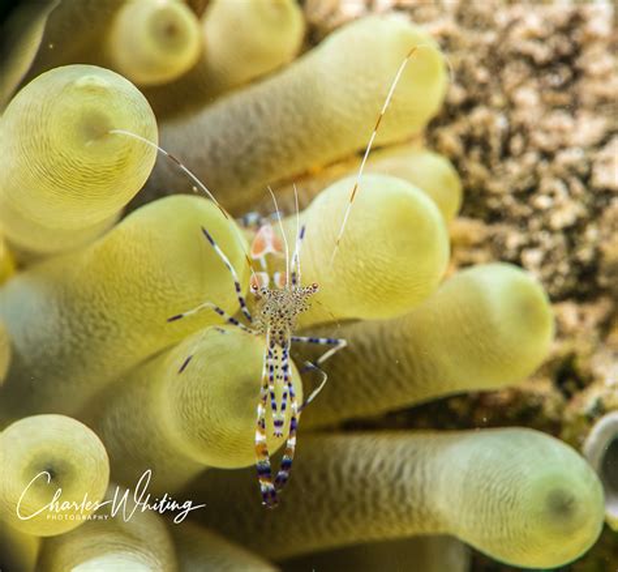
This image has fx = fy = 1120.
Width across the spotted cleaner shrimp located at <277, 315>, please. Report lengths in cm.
1 centimetre
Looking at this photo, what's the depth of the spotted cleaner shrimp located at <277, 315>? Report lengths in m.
0.08 metres
